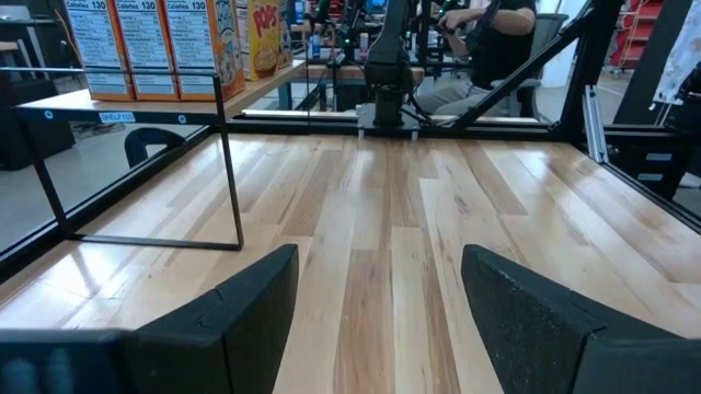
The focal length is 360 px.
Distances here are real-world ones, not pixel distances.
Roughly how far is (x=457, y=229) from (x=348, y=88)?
157.6cm

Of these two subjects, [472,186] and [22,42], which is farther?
[22,42]

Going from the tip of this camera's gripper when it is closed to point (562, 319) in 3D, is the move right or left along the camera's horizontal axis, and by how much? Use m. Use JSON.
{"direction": "right", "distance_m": 0.027}

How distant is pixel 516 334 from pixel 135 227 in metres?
0.45

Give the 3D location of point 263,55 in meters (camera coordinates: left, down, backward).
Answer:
(0.127, -0.207, -0.504)

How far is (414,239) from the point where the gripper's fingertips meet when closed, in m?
0.30

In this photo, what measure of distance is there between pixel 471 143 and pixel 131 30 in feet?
1.90

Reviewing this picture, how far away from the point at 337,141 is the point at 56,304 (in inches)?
19.74

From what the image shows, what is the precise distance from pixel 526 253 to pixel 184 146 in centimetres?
58.0

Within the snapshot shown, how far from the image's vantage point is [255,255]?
374 mm

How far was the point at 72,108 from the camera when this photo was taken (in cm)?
32.2

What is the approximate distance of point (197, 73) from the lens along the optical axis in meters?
0.33

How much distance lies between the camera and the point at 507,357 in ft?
0.27

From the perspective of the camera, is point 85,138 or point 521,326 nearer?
point 521,326

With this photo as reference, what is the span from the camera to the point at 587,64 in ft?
2.10

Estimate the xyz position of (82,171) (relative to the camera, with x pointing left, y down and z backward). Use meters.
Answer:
(2.090, -0.225, -2.716)

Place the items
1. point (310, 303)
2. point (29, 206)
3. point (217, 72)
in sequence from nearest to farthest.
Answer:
1. point (310, 303)
2. point (217, 72)
3. point (29, 206)

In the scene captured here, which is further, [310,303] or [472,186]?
[472,186]

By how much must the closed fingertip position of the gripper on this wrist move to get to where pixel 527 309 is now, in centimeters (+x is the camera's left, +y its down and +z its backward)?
(-2.6, 0.4, 3.6)

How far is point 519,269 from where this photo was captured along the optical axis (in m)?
0.09

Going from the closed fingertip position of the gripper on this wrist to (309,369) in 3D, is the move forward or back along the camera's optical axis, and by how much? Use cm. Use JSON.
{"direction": "forward", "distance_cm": 14.5}

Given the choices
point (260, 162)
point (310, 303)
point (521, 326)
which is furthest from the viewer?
point (260, 162)

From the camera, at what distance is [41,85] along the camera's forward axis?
2813mm

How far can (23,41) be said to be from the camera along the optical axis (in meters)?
3.17

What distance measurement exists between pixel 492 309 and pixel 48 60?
173.12 inches

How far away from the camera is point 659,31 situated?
2462mm

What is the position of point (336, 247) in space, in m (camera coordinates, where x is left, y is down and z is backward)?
(0.017, 0.052, -0.387)
